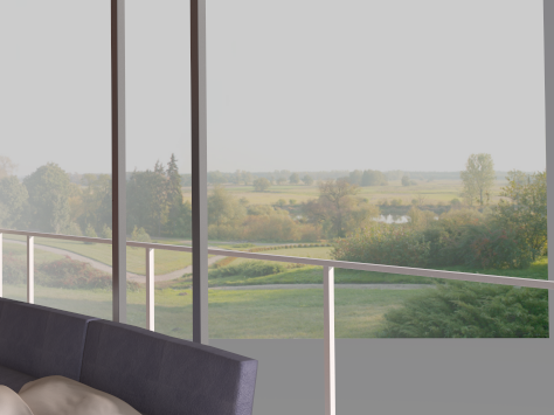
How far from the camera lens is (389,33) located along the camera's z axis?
75.6 feet

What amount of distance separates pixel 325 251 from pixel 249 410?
800 inches

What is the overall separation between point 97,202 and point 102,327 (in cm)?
1988

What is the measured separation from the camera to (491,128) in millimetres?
23177

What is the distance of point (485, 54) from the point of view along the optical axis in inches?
910

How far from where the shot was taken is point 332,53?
23040mm

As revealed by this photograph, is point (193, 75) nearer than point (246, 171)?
Yes

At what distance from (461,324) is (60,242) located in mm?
9057

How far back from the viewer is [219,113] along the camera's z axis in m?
23.0

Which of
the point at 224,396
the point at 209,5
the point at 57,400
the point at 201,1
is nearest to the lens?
the point at 224,396

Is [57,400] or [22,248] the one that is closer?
[57,400]

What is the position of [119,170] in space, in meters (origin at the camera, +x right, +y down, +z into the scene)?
(-0.63, -0.15, 4.14)

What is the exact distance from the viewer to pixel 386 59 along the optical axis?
75.7 feet

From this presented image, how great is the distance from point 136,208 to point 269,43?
15.5 ft

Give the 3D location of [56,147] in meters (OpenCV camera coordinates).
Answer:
(-4.94, -1.33, 22.97)

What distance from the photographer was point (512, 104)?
2318 cm

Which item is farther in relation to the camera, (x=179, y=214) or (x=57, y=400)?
(x=179, y=214)

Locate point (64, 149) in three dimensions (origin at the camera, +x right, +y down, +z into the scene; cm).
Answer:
(-476, -131, 2298)

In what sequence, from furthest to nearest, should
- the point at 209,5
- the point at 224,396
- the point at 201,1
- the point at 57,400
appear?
1. the point at 209,5
2. the point at 201,1
3. the point at 57,400
4. the point at 224,396

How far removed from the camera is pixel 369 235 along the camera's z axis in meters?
23.2

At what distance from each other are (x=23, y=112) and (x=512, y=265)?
1137 cm

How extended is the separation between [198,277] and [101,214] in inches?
771

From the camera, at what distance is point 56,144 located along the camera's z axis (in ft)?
75.3
